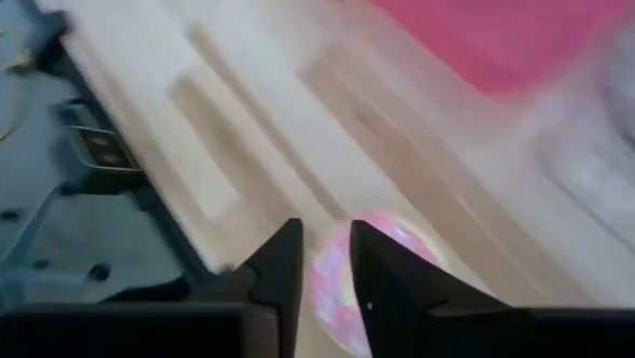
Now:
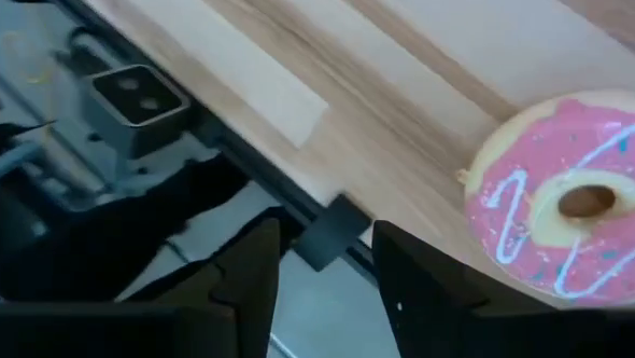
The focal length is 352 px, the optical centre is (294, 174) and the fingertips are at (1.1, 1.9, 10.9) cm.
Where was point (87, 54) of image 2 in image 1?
[74, 115]
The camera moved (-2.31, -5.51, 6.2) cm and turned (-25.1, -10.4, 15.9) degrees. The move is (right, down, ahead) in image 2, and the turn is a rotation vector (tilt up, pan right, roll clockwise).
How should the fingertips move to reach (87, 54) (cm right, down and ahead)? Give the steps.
Match in image 1: (74, 115)
Lens distortion: small
With the camera's turn undone = (74, 115) rotated by (25.1, 10.4, -15.9) degrees = (102, 12)
Parallax in y = 12 - 54 = -42 px
Pixels from centre = 12 - 174 = -162 px
Depth = (focal length × move down - pixels from centre × move ahead) / parallax = (352 × (-5.51) - (-162) × 6.2) / (-42) = (-1939.52 - (-1004.4)) / (-42) = -935.12 / (-42) = 22.3 cm
Right of the camera = (x - centre x) × depth / focal length = (87 - 294) × 22.3 / 352 = -13.1 cm
Down from the camera = (y - centre y) × depth / focal length = (54 - 174) × 22.3 / 352 = -7.6 cm
From the fingertips = (right, down, depth) - fingertips = (-13.1, -7.6, 22.3) - (1.1, 1.9, 10.9) = (-14.2, -9.5, 11.4) cm
Between the fingers? no
